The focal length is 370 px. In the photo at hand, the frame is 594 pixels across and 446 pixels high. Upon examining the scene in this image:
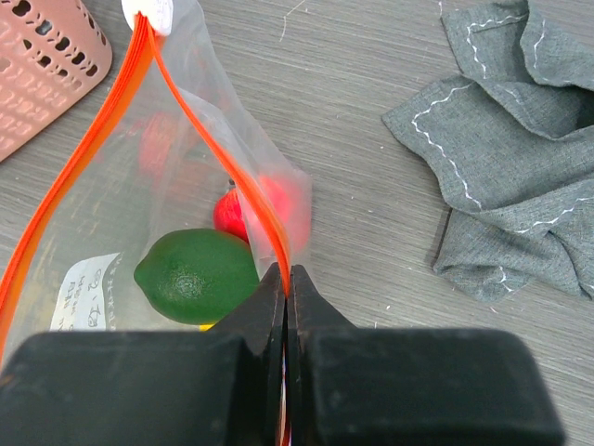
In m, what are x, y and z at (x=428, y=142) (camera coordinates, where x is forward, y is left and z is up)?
(0.342, -0.128, 0.080)

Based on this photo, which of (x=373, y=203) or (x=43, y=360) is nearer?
(x=43, y=360)

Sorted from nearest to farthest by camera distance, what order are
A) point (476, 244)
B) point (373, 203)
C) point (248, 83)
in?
point (476, 244) < point (373, 203) < point (248, 83)

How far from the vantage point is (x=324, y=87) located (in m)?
0.37

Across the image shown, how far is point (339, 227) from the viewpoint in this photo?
1.146 feet

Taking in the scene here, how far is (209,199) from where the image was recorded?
1.179ft

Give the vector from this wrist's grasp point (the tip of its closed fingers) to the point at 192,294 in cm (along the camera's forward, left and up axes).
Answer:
(7.8, 6.0, -2.4)

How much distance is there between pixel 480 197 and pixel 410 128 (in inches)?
3.61

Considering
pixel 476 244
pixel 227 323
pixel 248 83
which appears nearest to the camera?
pixel 227 323

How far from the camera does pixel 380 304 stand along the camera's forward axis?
338 mm

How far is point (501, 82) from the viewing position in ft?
1.09

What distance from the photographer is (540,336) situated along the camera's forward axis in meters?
0.33

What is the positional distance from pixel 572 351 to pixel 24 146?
1.868 feet

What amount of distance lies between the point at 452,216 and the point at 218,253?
215mm

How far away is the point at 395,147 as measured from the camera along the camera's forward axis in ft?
1.17

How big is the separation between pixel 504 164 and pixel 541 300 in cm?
12.9

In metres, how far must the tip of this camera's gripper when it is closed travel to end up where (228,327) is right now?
0.07

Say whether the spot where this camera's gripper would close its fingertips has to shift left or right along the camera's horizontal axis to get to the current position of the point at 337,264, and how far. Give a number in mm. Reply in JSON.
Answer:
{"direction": "right", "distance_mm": 45}

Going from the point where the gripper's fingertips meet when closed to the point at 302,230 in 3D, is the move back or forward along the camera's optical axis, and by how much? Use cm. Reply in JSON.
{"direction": "forward", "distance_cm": 19.0}

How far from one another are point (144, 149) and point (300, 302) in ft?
1.04

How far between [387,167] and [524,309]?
0.594ft

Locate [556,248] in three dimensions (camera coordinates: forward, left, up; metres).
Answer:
(0.302, -0.221, -0.018)

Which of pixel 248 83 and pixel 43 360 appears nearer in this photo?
pixel 43 360

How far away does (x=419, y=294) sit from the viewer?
337 millimetres

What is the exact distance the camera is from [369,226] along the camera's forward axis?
348mm

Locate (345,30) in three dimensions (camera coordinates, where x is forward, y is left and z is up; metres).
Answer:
(0.374, -0.055, 0.203)

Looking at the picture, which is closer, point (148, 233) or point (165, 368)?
point (165, 368)
